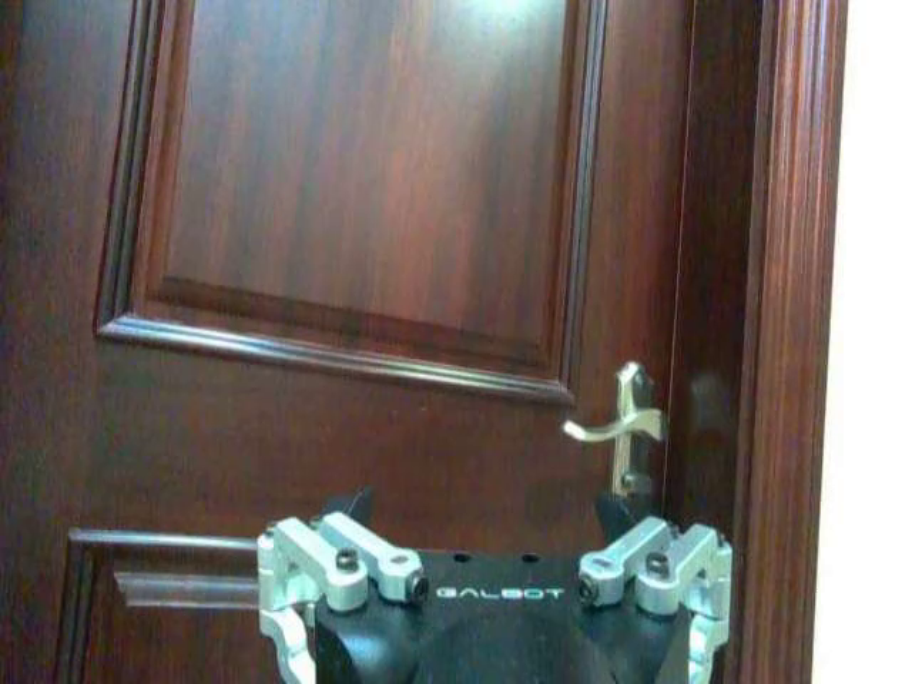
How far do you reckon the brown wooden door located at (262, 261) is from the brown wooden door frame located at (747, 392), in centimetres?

45.8

